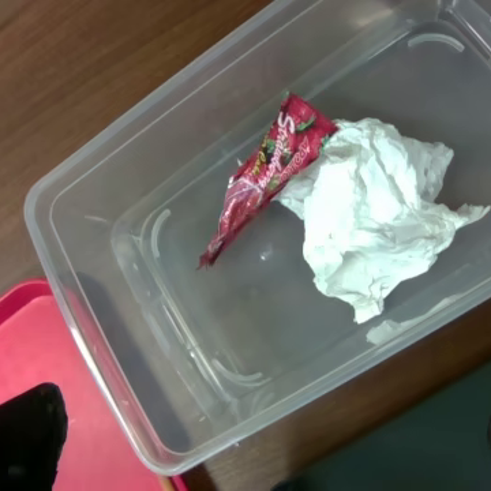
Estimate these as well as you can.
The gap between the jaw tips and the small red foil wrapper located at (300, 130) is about 230 millimeters.
